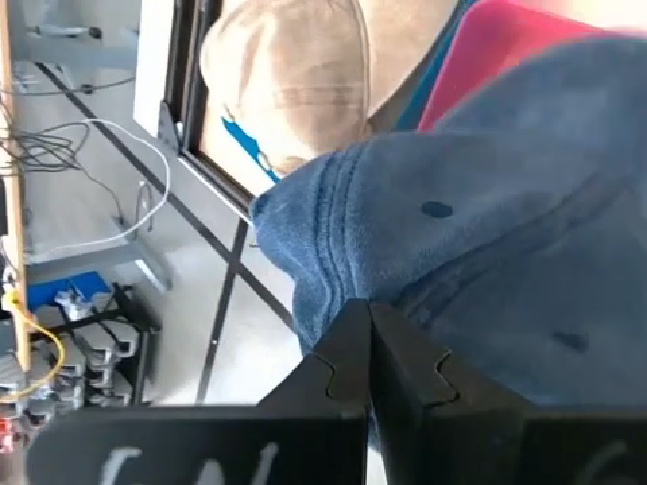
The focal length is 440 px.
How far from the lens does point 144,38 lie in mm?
638

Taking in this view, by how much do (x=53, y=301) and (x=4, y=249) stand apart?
1.503m

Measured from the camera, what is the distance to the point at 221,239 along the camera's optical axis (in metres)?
2.261

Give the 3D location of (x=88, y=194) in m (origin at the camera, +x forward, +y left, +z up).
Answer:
(3.349, 1.803, 0.366)

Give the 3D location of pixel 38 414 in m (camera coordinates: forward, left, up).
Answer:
(2.631, 1.732, -1.045)

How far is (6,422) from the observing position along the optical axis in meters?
2.532

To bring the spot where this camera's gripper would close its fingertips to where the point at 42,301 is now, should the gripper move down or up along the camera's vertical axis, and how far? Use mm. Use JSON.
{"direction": "down", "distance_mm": 412}

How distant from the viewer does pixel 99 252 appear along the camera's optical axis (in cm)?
276.2

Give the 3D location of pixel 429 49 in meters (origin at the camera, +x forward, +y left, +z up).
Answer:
(0.288, -0.070, 0.128)

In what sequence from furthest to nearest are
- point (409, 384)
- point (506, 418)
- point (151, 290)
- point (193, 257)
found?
1. point (151, 290)
2. point (193, 257)
3. point (409, 384)
4. point (506, 418)

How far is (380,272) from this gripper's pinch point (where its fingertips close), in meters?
0.013

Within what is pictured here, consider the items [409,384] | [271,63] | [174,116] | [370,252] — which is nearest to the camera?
[409,384]

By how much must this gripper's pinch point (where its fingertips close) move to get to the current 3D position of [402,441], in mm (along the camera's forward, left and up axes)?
(-37, -2, -13)

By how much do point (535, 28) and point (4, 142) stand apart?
1.883 m

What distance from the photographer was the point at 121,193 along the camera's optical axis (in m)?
2.969

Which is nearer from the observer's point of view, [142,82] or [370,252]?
[370,252]

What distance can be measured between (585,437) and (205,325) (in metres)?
2.654

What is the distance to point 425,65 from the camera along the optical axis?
0.294 metres

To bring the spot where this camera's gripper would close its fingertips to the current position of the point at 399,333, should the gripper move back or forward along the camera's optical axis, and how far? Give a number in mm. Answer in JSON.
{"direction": "back", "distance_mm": 26}

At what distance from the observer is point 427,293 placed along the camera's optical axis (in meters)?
0.115

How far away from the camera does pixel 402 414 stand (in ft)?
0.235

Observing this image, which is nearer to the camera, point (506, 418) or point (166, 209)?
point (506, 418)

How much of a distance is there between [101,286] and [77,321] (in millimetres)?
589

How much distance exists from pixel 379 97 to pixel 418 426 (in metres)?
0.272

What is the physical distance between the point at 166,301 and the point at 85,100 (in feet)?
4.999

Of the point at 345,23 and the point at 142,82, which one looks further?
the point at 142,82

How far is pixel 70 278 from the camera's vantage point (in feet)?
11.070
